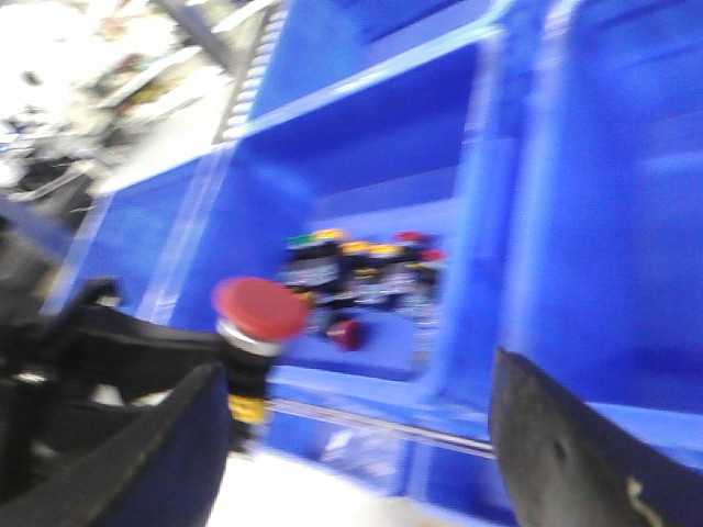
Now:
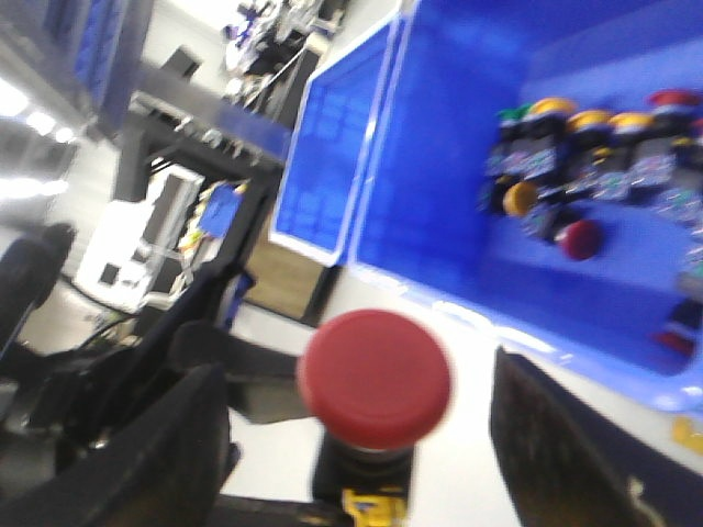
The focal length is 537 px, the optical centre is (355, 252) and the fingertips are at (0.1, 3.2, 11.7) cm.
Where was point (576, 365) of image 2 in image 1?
[349, 391]
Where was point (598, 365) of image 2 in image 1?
[364, 388]
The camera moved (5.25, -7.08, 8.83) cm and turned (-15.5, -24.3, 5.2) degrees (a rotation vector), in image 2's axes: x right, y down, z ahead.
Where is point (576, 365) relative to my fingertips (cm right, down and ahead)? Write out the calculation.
Match in image 1: (349, 391)
Lens distortion: small
Without the rotation = (349, 391) rotated by (15.5, 24.3, -5.2) degrees = (595, 236)
Parallax in y = 236 − 365 = -129 px
Pixels from centre = 236 − 252 = -16 px
Depth = (focal length × move down − pixels from centre × move ahead) / parallax = (537 × (-7.08) − (-16) × 8.83) / (-129) = (-3801.96 − (-141.28)) / (-129) = -3660.68 / (-129) = 28.4 cm
Right of the camera = (x − centre x) × depth / focal length = (576 − 355) × 28.4 / 537 = 11.7 cm
Down from the camera = (y − centre y) × depth / focal length = (365 − 252) × 28.4 / 537 = 6.0 cm
From the fingertips = (right, down, depth) − fingertips = (11.7, 6.0, 28.4) − (0.1, 3.2, 11.7) = (11.6, 2.8, 16.7) cm
If I closed now, would that point be between the fingertips? no
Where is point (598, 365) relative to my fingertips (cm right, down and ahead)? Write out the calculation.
Match in image 1: (364, 388)
Lens distortion: small
Without the rotation = (364, 388) rotated by (15.5, 24.3, -5.2) degrees = (612, 232)
Parallax in y = 232 − 365 = -133 px
Pixels from centre = 232 − 252 = -20 px
Depth = (focal length × move down − pixels from centre × move ahead) / parallax = (537 × (-7.08) − (-20) × 8.83) / (-133) = (-3801.96 − (-176.6)) / (-133) = -3625.36 / (-133) = 27.3 cm
Right of the camera = (x − centre x) × depth / focal length = (598 − 355) × 27.3 / 537 = 12.4 cm
Down from the camera = (y − centre y) × depth / focal length = (365 − 252) × 27.3 / 537 = 5.7 cm
From the fingertips = (right, down, depth) − fingertips = (12.4, 5.7, 27.3) − (0.1, 3.2, 11.7) = (12.3, 2.5, 15.6) cm
If I closed now, would that point be between the fingertips? no
